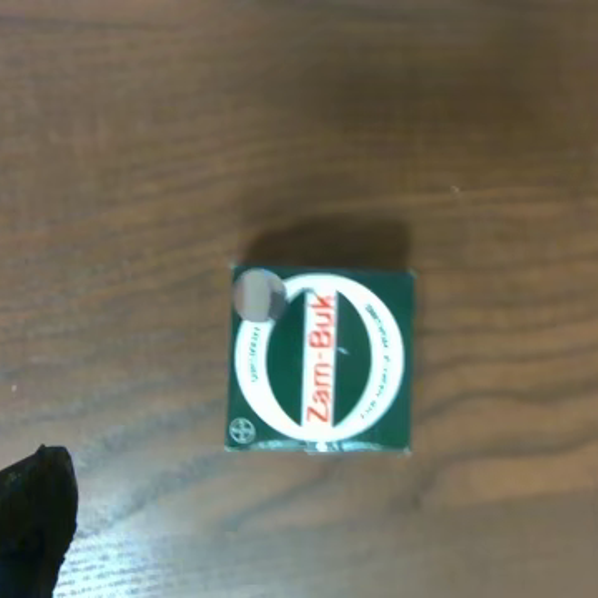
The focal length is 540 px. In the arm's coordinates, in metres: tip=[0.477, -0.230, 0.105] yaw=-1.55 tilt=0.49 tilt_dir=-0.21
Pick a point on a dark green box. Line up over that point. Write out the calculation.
Dark green box: at (319, 362)
Where the gripper would land: (308, 412)
Offset right in the image ~ 0.003 m
Offset up in the image ~ 0.016 m
Image right, in the arm's axes = (cos(yaw), sin(yaw)) = (cos(-1.55), sin(-1.55)) = (0.021, -1.000)
Image up, in the arm's axes = (-sin(yaw), cos(yaw)) = (1.000, 0.021)
Move = offset right * image right + offset up * image up = 0.003 * (0.021, -1.000) + 0.016 * (1.000, 0.021) = (0.016, -0.003) m
New position = tip + move = (0.477, -0.230) + (0.016, -0.003) = (0.493, -0.233) m
Length of the move = sqrt(0.016**2 + (-0.003)**2) = 0.016 m
Lined up already (within 0.02 m)? 0.016 < 0.02, so yes
